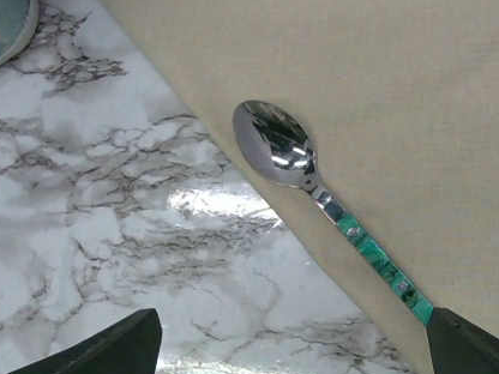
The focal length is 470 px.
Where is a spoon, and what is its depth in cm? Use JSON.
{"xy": [275, 143], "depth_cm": 29.9}
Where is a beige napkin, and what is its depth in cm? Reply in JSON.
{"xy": [496, 115], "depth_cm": 29.2}
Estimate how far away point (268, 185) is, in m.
0.326
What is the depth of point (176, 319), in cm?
34.1
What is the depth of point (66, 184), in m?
0.361
